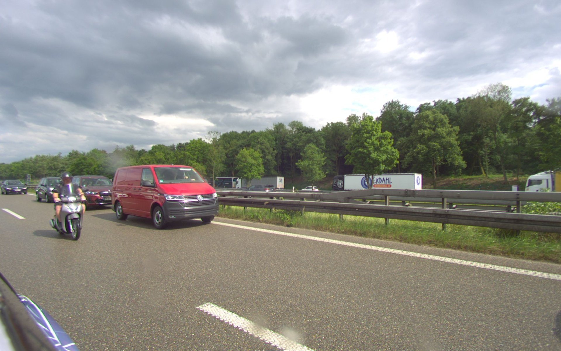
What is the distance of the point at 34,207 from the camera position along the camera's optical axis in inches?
648

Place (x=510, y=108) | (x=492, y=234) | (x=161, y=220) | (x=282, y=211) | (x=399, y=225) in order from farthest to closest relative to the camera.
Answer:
(x=510, y=108)
(x=282, y=211)
(x=161, y=220)
(x=399, y=225)
(x=492, y=234)

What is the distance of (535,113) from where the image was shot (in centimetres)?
4721

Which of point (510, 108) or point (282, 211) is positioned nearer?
point (282, 211)

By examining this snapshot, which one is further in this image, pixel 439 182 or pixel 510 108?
pixel 439 182

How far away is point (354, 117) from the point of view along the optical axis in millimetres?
74582

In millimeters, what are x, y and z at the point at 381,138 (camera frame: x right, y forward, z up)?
(13442, 37268, 4494)

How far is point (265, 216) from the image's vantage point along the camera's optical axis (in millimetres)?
9611

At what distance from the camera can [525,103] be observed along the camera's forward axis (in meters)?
47.6

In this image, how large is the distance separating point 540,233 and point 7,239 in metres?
11.9

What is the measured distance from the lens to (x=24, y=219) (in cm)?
1088

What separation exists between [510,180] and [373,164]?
101 ft

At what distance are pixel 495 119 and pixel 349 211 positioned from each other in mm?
56636

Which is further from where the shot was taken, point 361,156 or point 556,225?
point 361,156

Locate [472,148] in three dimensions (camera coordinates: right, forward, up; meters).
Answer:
(39.00, 57.96, 5.04)

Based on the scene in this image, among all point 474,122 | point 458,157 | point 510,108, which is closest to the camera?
point 458,157

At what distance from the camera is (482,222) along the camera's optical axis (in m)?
5.81

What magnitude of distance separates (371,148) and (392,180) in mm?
15895

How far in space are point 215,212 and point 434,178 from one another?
5218cm

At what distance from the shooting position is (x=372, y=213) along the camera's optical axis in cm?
732

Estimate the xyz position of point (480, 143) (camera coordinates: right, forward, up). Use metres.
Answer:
(40.76, 58.16, 5.99)

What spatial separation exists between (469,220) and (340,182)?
52.7 meters

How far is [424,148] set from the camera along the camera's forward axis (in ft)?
159
